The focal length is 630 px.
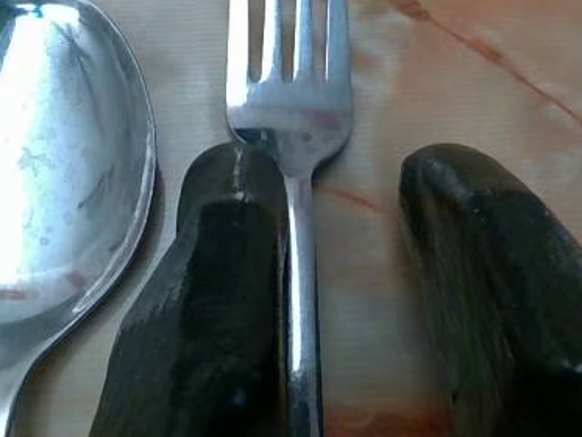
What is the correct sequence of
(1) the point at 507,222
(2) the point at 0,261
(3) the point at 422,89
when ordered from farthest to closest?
1. (3) the point at 422,89
2. (2) the point at 0,261
3. (1) the point at 507,222

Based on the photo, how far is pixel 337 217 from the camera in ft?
0.36

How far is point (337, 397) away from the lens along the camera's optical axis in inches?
3.63

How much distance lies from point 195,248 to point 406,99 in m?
0.07

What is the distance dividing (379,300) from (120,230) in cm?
4.2

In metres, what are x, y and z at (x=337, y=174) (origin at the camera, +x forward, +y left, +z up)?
(0.115, -0.008, 0.008)

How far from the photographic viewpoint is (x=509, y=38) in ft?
0.45

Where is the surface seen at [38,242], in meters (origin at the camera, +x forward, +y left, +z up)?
(0.096, 0.039, -0.004)

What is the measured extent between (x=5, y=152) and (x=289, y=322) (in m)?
0.05

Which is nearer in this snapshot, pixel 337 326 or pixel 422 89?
pixel 337 326

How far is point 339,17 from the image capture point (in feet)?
0.42

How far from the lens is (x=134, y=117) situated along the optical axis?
10.8 cm

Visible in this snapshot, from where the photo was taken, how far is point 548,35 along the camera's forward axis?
0.14m

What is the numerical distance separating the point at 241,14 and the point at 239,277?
0.253 feet

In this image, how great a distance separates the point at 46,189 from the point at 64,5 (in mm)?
39

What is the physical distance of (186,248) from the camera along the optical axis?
3.02 inches

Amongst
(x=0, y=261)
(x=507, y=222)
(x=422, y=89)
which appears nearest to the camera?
(x=507, y=222)

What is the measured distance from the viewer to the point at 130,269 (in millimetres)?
101

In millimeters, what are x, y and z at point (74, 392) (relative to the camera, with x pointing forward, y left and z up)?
(91, 32, -25)

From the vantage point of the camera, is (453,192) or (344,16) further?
(344,16)

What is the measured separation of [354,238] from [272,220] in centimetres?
2.8

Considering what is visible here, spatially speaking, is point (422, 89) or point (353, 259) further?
point (422, 89)

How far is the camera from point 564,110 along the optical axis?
0.13 m
